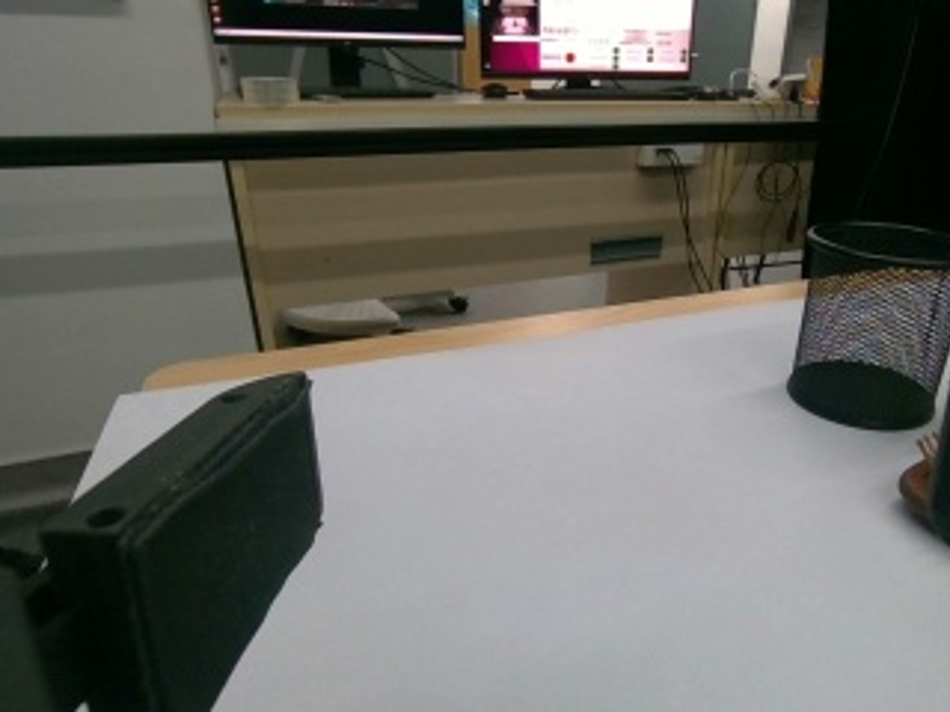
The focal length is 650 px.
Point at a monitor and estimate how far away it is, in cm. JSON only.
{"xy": [577, 43], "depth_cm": 173.7}
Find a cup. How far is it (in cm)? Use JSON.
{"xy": [892, 271], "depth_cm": 32.2}
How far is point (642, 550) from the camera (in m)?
0.264
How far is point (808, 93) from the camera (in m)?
1.739
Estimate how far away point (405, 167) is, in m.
1.385
